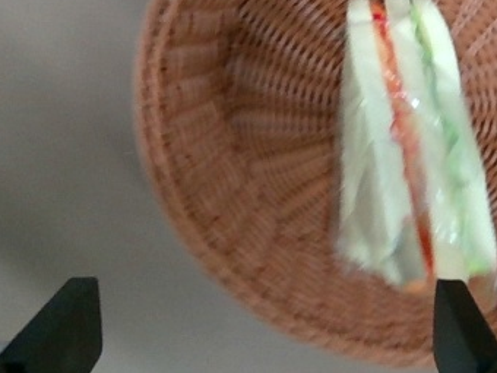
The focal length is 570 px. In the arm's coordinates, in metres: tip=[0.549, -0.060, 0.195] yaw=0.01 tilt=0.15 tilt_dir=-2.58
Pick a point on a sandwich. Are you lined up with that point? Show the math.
Sandwich: pixel (415, 215)
Going straight down, the gripper lands at: (329, 125)
Offset right in the image ≈ 0.044 m
Offset up in the image ≈ -0.008 m
Image right, in the arm's axes = (cos(yaw), sin(yaw)) = (cos(0.01), sin(0.01)) = (1.000, 0.010)
Image up, in the arm's axes = (-sin(yaw), cos(yaw)) = (-0.010, 1.000)
Move = offset right * image right + offset up * image up = 0.044 * (1.000, 0.010) + (-0.008) * (-0.010, 1.000) = (0.044, -0.008) m
Target = tip + move = (0.549, -0.060) + (0.044, -0.008) = (0.593, -0.068) m
Length of the move = sqrt(0.044^2 + (-0.008)^2) = 0.045 m
Lined up (within 0.02 m)? 0.045 >= 0.02, so no
